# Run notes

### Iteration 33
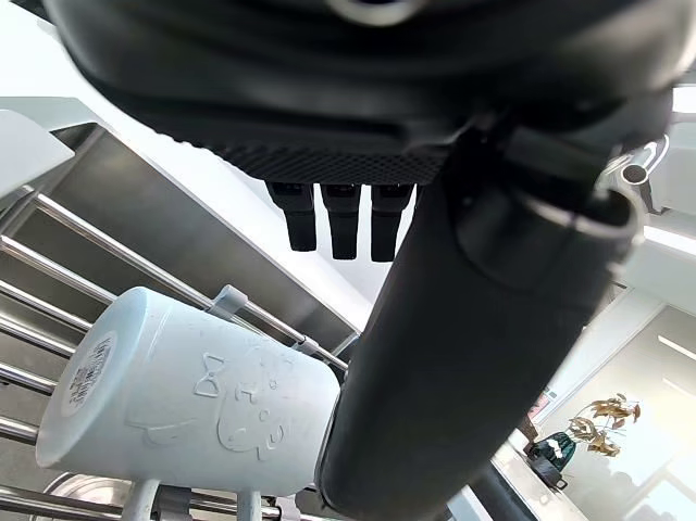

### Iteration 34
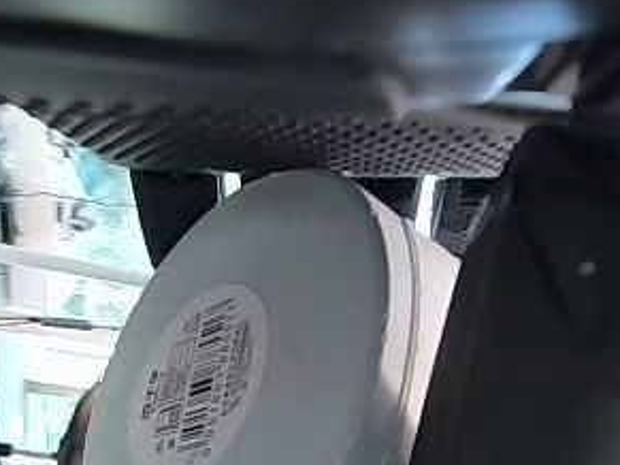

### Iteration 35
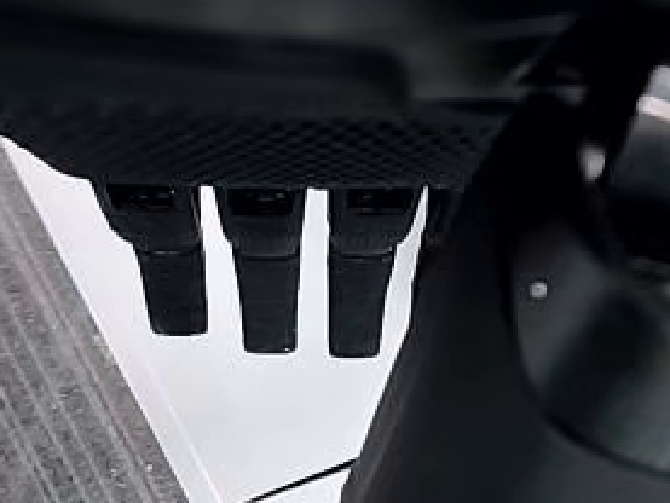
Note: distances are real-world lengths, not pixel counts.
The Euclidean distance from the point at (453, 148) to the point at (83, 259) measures 0.553m.
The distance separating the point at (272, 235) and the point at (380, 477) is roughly 0.072m.
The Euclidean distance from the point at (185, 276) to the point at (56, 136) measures 0.063m.
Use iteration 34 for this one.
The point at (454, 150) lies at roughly 0.093m from the camera.
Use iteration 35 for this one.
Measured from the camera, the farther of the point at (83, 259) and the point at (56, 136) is the point at (83, 259).
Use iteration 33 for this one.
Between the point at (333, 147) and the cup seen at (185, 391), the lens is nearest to the point at (333, 147).
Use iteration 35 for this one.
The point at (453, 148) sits 0.074m from the camera.
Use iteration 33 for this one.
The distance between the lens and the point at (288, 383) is 0.166m.
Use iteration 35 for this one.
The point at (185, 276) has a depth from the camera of 0.137m.
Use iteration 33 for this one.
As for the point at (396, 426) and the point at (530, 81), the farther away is the point at (396, 426).
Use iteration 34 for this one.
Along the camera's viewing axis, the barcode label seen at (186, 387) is 0.093m out.
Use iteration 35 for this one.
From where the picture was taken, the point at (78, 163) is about 0.082m away.
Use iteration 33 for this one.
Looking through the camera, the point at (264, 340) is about 0.173m away.
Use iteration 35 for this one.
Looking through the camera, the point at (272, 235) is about 0.127m away.
